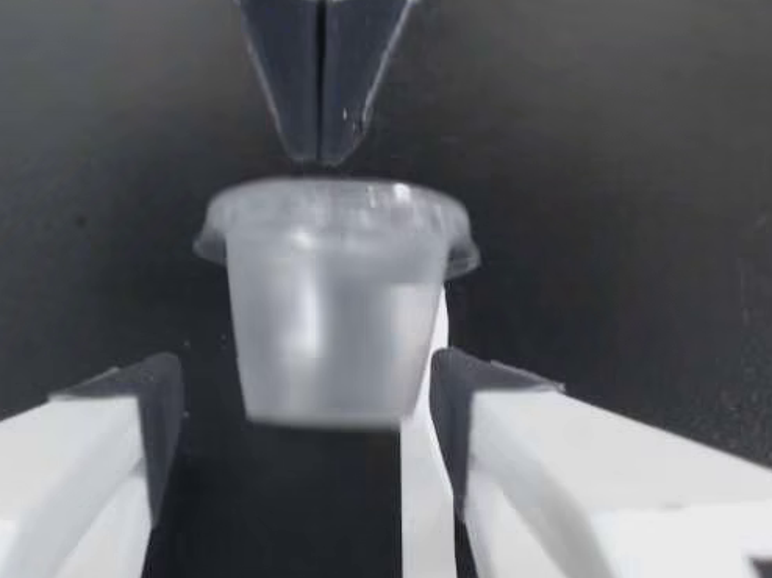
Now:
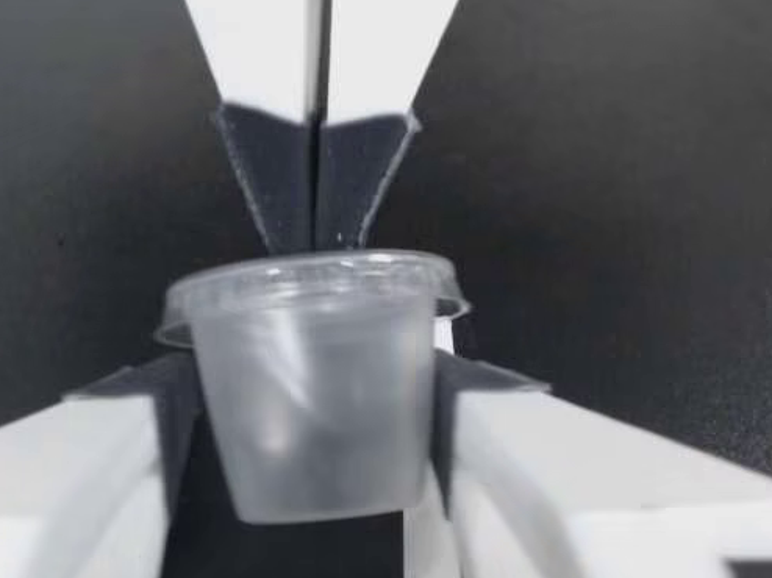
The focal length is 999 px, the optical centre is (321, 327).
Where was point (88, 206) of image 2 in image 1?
[103, 187]
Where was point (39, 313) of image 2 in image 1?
[59, 285]
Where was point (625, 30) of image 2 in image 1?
[606, 20]
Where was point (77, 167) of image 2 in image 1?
[93, 152]
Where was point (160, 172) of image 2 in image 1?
[170, 155]
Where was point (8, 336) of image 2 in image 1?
[31, 306]
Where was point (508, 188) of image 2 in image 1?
[497, 166]
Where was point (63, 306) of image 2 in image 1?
[81, 279]
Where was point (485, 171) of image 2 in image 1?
[475, 150]
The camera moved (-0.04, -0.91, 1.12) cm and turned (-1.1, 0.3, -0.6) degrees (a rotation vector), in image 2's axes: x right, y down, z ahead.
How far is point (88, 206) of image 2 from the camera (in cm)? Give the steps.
Match in image 1: (103, 187)
Lens distortion: small
With the camera's turn undone = (103, 187) rotated by (1.1, -0.3, 0.6) degrees = (98, 165)
Shift in y = 165 − 206 = -41 px
Pixels from centre = 165 − 327 = -162 px
Depth = (focal length × move down − pixels from centre × move ahead) / shift = (999 × (-0.91) − (-162) × 1.12) / (-41) = (-909.09 − (-181.44)) / (-41) = -727.65 / (-41) = 17.7 cm
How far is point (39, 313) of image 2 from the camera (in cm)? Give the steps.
Match in image 1: (59, 285)
Lens distortion: small
With the camera's turn undone = (59, 285) rotated by (1.1, -0.3, 0.6) degrees = (54, 263)
Shift in y = 263 − 313 = -50 px
Pixels from centre = 263 − 327 = -64 px
Depth = (focal length × move down − pixels from centre × move ahead) / shift = (999 × (-0.91) − (-64) × 1.12) / (-50) = (-909.09 − (-71.68)) / (-50) = -837.41 / (-50) = 16.7 cm
